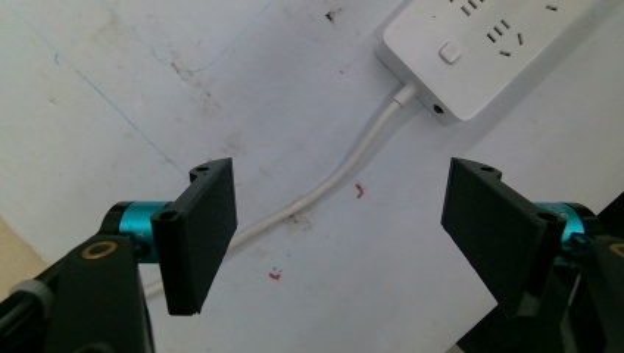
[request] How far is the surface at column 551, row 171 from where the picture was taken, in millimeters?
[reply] Estimated at 248 mm.
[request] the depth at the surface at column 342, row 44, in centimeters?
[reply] Around 24.4 cm.
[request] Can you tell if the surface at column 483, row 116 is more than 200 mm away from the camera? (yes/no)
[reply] yes
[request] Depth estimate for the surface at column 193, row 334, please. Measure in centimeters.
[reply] The camera is 26.2 cm from the surface at column 193, row 334.
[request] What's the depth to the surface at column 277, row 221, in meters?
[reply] Depth: 0.252 m.
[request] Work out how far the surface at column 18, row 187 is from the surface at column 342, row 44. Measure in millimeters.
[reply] roughly 282 mm
